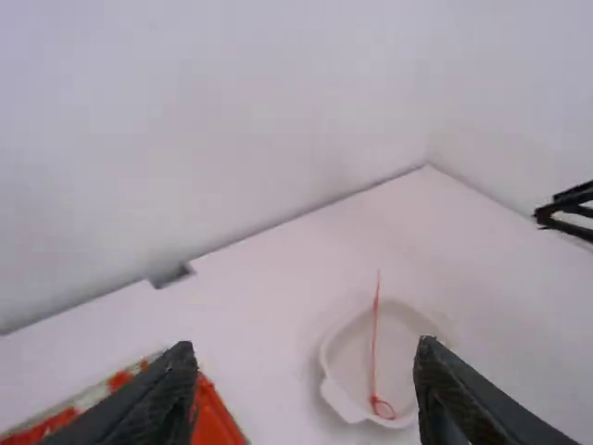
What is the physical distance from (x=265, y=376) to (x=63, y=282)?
0.969ft

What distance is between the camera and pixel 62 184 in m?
0.410

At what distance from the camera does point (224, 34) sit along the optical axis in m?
0.440

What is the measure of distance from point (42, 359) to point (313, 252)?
16.40 inches

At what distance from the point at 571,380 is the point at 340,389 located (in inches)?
14.75

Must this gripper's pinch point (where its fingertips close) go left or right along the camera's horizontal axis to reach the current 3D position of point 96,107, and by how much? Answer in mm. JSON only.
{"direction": "left", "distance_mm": 226}

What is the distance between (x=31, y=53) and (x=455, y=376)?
42.4 cm

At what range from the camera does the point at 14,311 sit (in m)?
0.451

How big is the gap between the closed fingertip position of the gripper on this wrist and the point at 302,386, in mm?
396

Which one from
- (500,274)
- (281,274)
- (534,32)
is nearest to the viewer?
(281,274)

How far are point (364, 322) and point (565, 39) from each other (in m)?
0.724

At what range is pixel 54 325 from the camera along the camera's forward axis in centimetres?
46.0

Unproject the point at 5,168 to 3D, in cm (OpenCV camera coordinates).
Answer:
(-30.4, -5.9, 36.3)

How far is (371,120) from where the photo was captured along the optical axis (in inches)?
29.39

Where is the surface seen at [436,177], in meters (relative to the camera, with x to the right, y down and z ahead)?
(0.363, -0.133, 0.991)

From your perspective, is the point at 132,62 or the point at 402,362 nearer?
the point at 132,62

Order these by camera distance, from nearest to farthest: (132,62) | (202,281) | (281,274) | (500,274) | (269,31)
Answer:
1. (132,62)
2. (269,31)
3. (202,281)
4. (281,274)
5. (500,274)

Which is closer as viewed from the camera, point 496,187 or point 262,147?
point 262,147

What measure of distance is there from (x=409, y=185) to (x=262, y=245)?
45.9cm

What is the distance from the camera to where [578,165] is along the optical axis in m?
0.796

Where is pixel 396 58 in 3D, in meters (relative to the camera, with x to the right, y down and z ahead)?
(0.175, -0.320, 0.689)

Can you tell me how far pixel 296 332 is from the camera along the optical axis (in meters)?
0.517

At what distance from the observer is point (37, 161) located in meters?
0.380

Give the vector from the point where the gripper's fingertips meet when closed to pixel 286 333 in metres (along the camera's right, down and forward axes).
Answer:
(-0.026, 0.117, 0.417)

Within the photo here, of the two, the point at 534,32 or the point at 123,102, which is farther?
the point at 534,32

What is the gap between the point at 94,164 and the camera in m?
0.421

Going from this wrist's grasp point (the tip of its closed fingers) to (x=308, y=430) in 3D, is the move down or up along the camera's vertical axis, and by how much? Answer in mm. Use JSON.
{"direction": "down", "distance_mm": 200}
